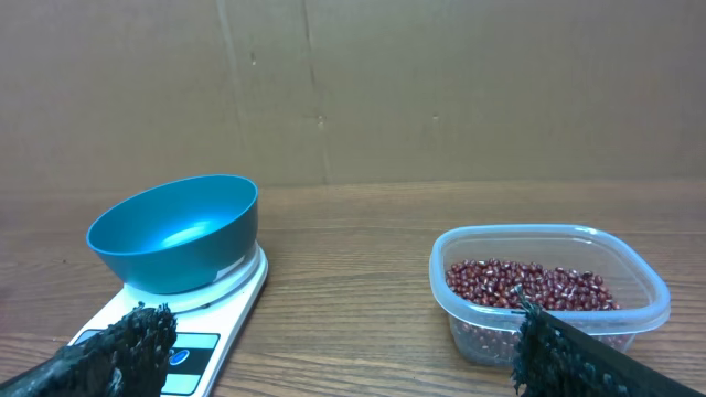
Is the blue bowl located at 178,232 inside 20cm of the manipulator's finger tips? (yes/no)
No
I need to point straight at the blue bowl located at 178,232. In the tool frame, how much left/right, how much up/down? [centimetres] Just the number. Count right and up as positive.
[-21.3, -15.0]
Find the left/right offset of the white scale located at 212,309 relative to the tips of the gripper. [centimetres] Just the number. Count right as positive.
-13.4
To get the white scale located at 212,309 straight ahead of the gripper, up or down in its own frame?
down
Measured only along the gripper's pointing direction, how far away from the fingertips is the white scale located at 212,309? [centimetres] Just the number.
19.4
